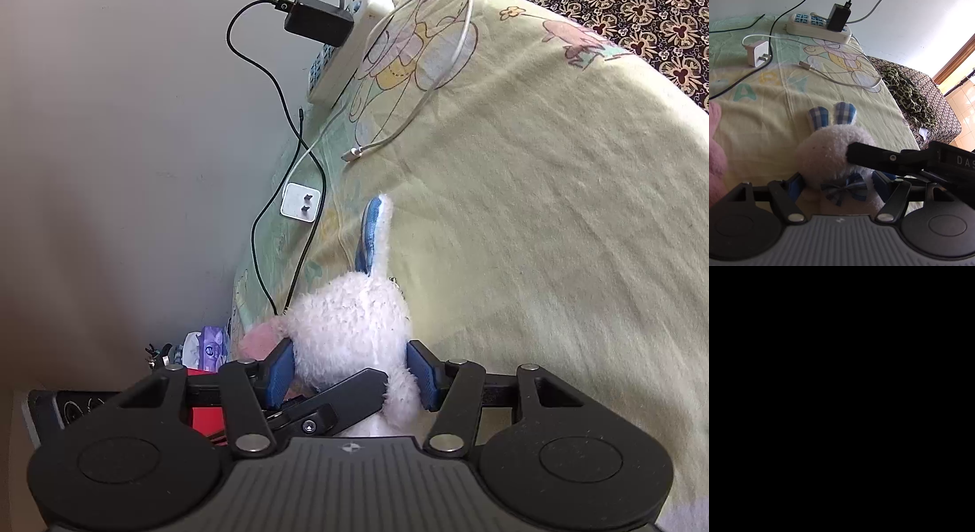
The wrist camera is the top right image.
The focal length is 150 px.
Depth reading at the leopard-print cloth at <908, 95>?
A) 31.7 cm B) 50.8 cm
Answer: B) 50.8 cm
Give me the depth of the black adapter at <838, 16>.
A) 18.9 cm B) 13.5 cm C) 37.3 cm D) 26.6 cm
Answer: D) 26.6 cm
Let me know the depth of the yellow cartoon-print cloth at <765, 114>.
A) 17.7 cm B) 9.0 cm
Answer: A) 17.7 cm
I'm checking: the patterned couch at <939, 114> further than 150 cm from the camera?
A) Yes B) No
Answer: B) No
